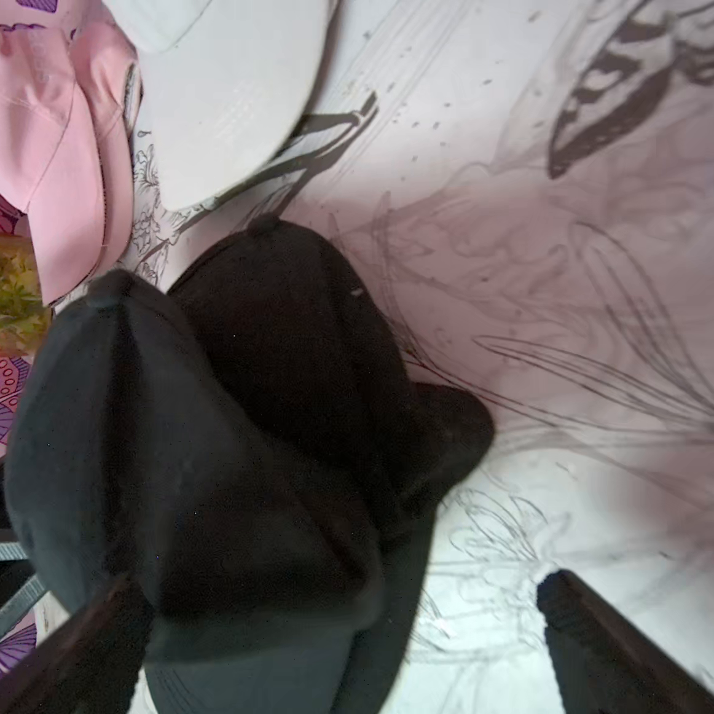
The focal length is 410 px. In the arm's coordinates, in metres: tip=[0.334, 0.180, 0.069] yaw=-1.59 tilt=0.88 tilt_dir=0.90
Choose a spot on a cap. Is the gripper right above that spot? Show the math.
Cap: pixel (13, 109)
Where the gripper would land: (471, 527)
Gap right in the picture: about -0.299 m
Gap up in the picture: about 0.219 m
Picture right, in the arm's axes = (cos(yaw), sin(yaw)) = (cos(-1.59), sin(-1.59)) = (-0.019, -1.000)
Picture up, in the arm's axes = (-sin(yaw), cos(yaw)) = (1.000, -0.019)
Move = gap right * picture right + gap up * picture up = -0.299 * (-0.019, -1.000) + 0.219 * (1.000, -0.019) = (0.225, 0.295) m
Goal = tip + move = (0.334, 0.180) + (0.225, 0.295) = (0.559, 0.475) m
Distance to move = sqrt(0.225^2 + 0.295^2) = 0.371 m
Lined up (within 0.02 m)? 0.371 >= 0.02, so no
